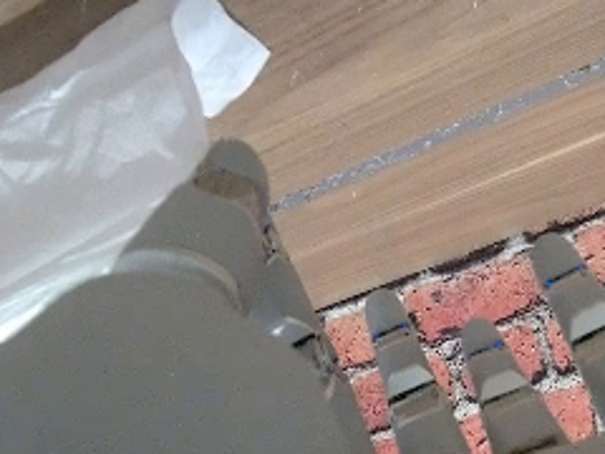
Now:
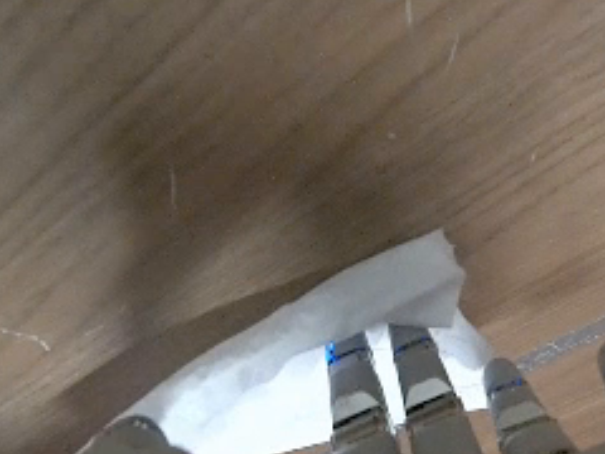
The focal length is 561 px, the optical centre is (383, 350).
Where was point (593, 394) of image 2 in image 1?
[412, 203]
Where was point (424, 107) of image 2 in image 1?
out of view
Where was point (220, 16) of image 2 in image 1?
out of view
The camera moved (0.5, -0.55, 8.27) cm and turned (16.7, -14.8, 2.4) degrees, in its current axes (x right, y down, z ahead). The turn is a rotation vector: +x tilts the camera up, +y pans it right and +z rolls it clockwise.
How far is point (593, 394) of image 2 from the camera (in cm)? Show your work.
In image 1: (412, 203)
Lens distortion: small, but non-square pixels can throw off triangulation
Depth ≈ 33.5 cm
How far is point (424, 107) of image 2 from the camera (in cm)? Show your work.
In image 1: out of view, so can't triangulate
Depth ≈ 13.8 cm
